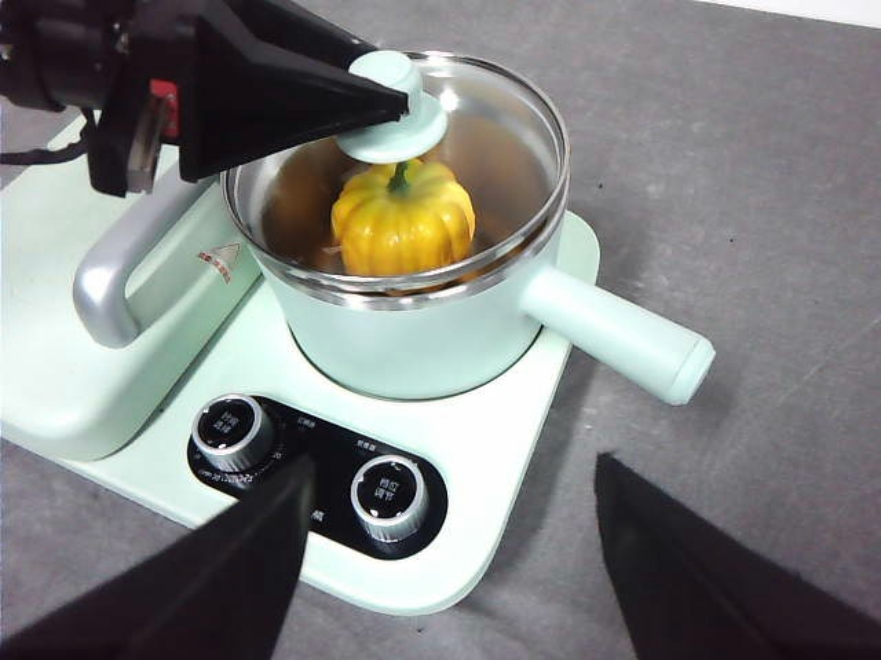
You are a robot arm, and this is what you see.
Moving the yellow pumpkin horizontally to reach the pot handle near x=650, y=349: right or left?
right
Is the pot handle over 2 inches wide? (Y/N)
N
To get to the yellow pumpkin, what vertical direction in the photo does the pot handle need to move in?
up
